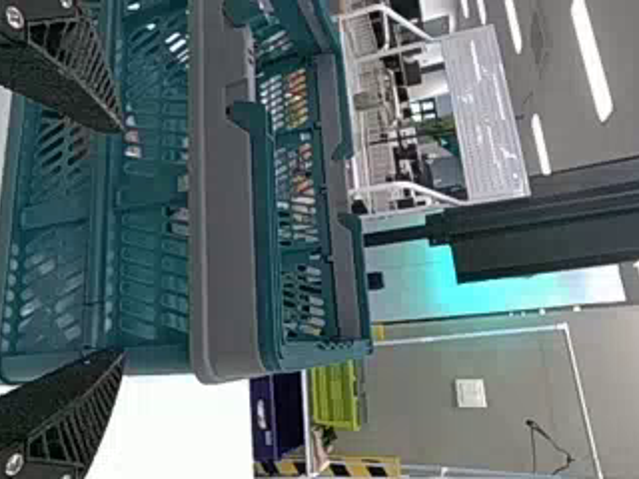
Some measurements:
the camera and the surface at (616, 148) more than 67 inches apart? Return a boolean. true
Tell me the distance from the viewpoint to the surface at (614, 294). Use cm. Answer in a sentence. The surface at (614, 294) appears at a camera distance of 202.9 centimetres.
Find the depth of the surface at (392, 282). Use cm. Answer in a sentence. Measured from the camera, the surface at (392, 282) is 232.0 centimetres away.
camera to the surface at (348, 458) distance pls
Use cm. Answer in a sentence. From the lens, the surface at (348, 458) is about 213.6 centimetres away.
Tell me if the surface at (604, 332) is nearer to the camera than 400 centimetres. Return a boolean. true
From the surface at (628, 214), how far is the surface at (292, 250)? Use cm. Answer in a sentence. The Euclidean distance from the surface at (628, 214) to the surface at (292, 250) measures 128.5 centimetres.
